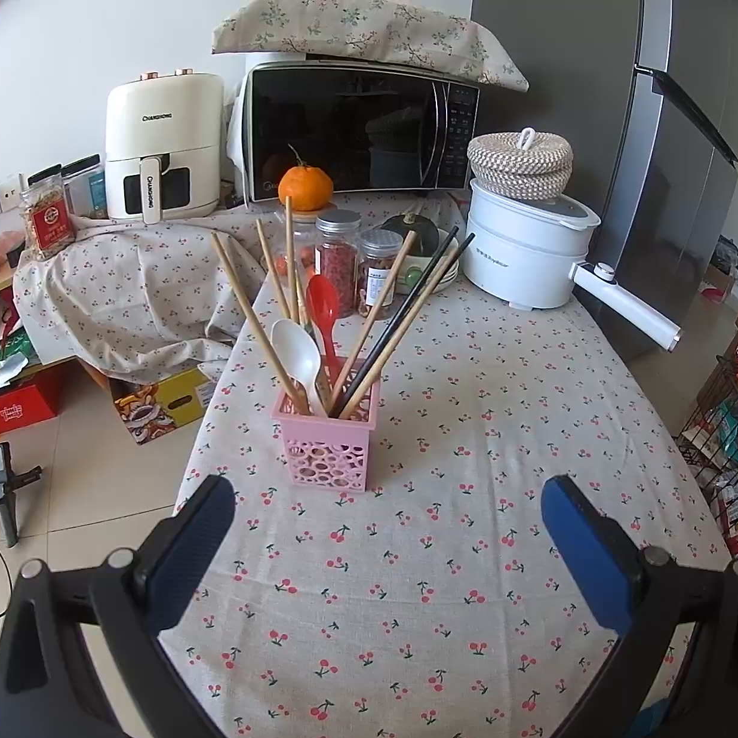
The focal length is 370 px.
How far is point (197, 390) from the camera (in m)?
0.70
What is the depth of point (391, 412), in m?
0.40
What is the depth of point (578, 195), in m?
0.63
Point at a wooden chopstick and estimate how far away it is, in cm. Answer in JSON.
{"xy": [298, 402], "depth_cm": 27.6}
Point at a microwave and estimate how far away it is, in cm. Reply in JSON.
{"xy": [384, 128], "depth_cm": 56.5}
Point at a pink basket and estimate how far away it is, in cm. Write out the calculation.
Position in the image: (328, 451)
Opposite edges: (280, 427), (370, 436)
Size in the image = √((370 - 280)² + (436 - 427)²) = 90 px
Real size ≈ 6.8 cm
Distance from the camera = focal length × real size / size in the image = 370 × 6.8 / 90 = 28.0 cm
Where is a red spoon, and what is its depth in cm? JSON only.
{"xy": [320, 295], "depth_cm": 29.8}
